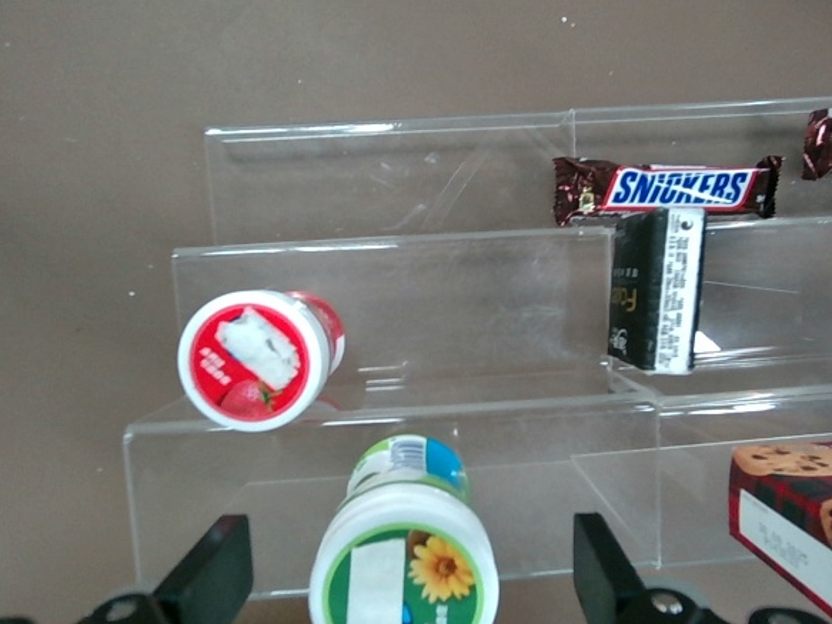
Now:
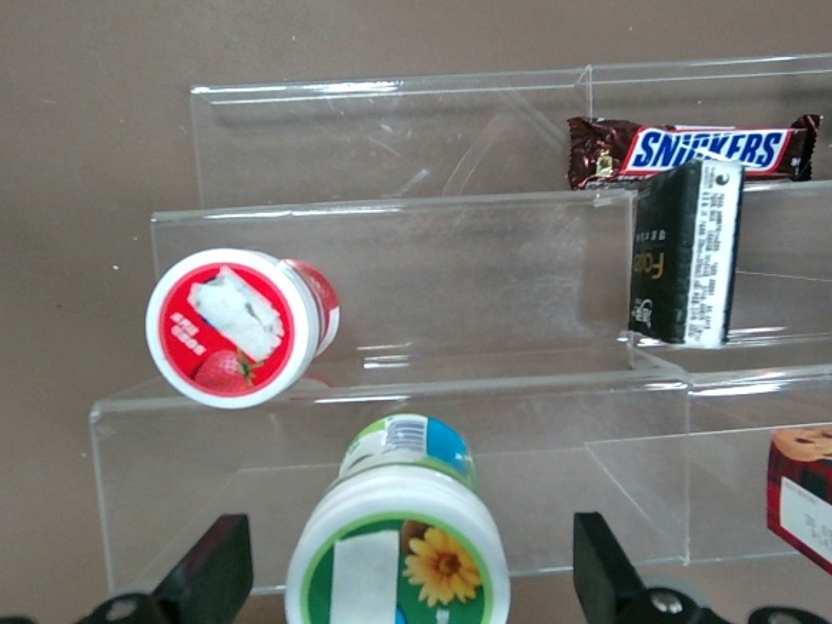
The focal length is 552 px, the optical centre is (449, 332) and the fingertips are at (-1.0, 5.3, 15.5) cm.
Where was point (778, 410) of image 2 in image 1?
[740, 427]
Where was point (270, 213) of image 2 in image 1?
[281, 249]
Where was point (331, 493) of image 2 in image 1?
[346, 507]
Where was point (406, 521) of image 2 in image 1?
[411, 530]
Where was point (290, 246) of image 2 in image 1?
[299, 279]
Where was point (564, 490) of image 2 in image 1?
[548, 502]
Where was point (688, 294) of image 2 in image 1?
[658, 326]
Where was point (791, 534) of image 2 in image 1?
[748, 540]
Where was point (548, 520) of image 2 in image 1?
[534, 529]
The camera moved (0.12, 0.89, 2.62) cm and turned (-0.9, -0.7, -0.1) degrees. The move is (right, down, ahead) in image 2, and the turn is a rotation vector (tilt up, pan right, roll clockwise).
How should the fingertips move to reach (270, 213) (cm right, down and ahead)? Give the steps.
In image 1: (281, 249)
Lens distortion: small
Without the rotation = (281, 249) rotated by (0.9, 0.7, 0.1) degrees = (288, 240)
Parallax in y = 240 - 213 = 27 px
Pixels from centre = 240 - 332 = -92 px
Depth = (focal length * move down - pixels from centre * move ahead) / parallax = (552 * 0.89 - (-92) * 2.62) / 27 = (491.28 - (-241.04)) / 27 = 732.32 / 27 = 27.1 cm
Right of the camera = (x - centre x) * depth / focal length = (270 - 449) * 27.1 / 552 = -8.8 cm
Down from the camera = (y - centre y) * depth / focal length = (213 - 332) * 27.1 / 552 = -5.8 cm
Offset = (right, down, depth) - fingertips = (-8.8, -5.8, 27.1) - (-1.0, 5.3, 15.5) = (-7.8, -11.1, 11.6) cm
Would the fingertips close on that exact spot? no
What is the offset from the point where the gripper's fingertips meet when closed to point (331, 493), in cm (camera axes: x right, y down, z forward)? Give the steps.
In image 1: (346, 507)
Lens distortion: small
Without the rotation = (346, 507) rotated by (0.9, 0.7, 0.1) degrees = (353, 497)
Parallax in x = 353 - 331 = 22 px
Pixels from centre = 353 - 449 = -96 px
Depth = (focal length * move right - pixels from centre * move ahead) / parallax = (552 * 0.12 - (-96) * 2.62) / 22 = (66.24 - (-251.52)) / 22 = 317.76 / 22 = 14.4 cm
Right of the camera = (x - centre x) * depth / focal length = (331 - 449) * 14.4 / 552 = -3.1 cm
Down from the camera = (y - centre y) * depth / focal length = (493 - 332) * 14.4 / 552 = 4.2 cm
Offset = (right, down, depth) - fingertips = (-3.1, 4.2, 14.4) - (-1.0, 5.3, 15.5) = (-2.1, -1.1, -1.1) cm
Would the fingertips close on that exact spot? maybe
